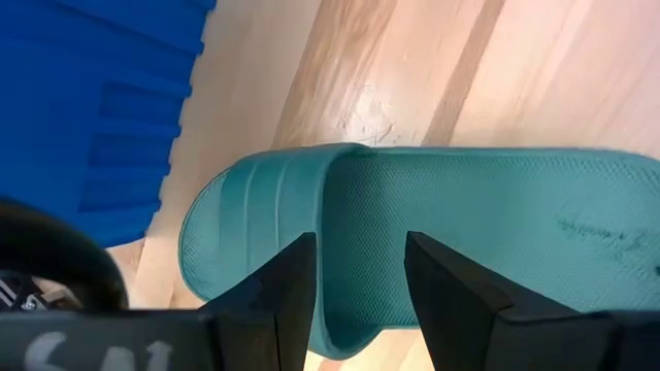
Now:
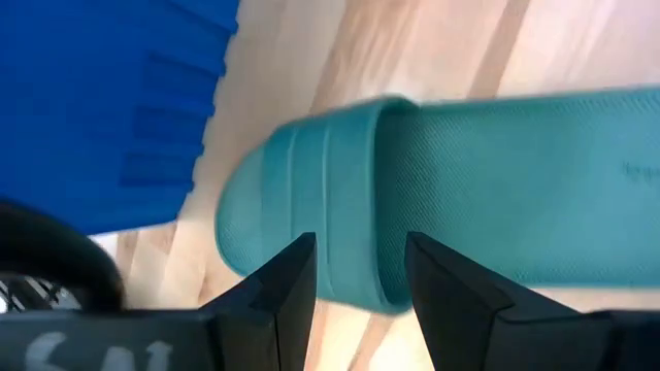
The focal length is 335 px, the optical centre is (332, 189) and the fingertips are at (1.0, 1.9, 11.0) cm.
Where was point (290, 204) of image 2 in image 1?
[246, 237]
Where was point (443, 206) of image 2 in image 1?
[393, 249]
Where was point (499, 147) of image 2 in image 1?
[448, 195]
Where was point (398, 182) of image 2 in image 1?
[352, 223]
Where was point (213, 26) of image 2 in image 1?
[179, 51]
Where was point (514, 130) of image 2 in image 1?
[462, 178]
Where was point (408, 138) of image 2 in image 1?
[363, 180]
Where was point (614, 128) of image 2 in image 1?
[552, 184]
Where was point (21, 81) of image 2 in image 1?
out of view
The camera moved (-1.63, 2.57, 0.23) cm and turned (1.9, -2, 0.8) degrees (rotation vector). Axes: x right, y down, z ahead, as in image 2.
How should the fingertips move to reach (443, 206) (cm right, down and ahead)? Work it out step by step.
Match in image 1: (393, 249)
Lens distortion: small
With the camera's turn undone = (393, 249) rotated by (-1.9, 2, -0.8) degrees = (407, 260)
Disparity in y = 260 - 206 = 54 px
Pixels from centre = 260 - 189 = 71 px
Depth = (focal length * move down - pixels from centre * move ahead) / disparity = (335 * 2.57 - 71 * 0.23) / 54 = (860.95 - 16.33) / 54 = 844.62 / 54 = 15.6 cm
Right of the camera = (x - centre x) * depth / focal length = (443 - 332) * 15.6 / 335 = 5.2 cm
Down from the camera = (y - centre y) * depth / focal length = (206 - 189) * 15.6 / 335 = 0.8 cm
From the fingertips = (right, down, depth) - fingertips = (5.2, 0.8, 15.6) - (1.0, 1.9, 11.0) = (4.2, -1.1, 4.6) cm
If I closed now, would that point be between the fingertips? no
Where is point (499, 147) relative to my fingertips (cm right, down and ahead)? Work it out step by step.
Match in image 1: (448, 195)
Lens distortion: small
With the camera's turn undone = (448, 195) rotated by (-1.9, 2, -0.8) degrees = (462, 205)
Disparity in y = 205 - 147 = 58 px
Pixels from centre = 205 - 189 = 16 px
Depth = (focal length * move down - pixels from centre * move ahead) / disparity = (335 * 2.57 - 16 * 0.23) / 58 = (860.95 - 3.68) / 58 = 857.27 / 58 = 14.8 cm
Right of the camera = (x - centre x) * depth / focal length = (499 - 332) * 14.8 / 335 = 7.4 cm
Down from the camera = (y - centre y) * depth / focal length = (147 - 189) * 14.8 / 335 = -1.9 cm
From the fingertips = (right, down, depth) - fingertips = (7.4, -1.9, 14.8) - (1.0, 1.9, 11.0) = (6.4, -3.8, 3.8) cm
If I closed now, would that point be between the fingertips? no
